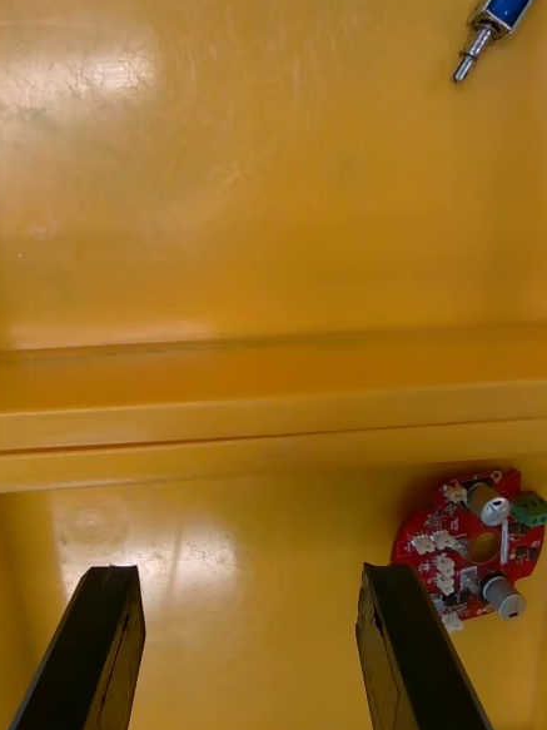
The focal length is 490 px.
Calculate the distance from the point at x=308, y=510 to the point at x=89, y=38. Use cm. Leave out the unit.
Answer:
23.9
Guess how far the point at x=308, y=510 is from the lens. Use cm. Leave out the unit.
Answer:
26.3
Can you tell me which is farther away, the point at x=169, y=433 or the point at x=480, y=94?
Answer:
point at x=480, y=94
how far away is the point at x=89, y=38 from the camera in this shot
Use cm. Leave out the unit.
Answer:
18.9
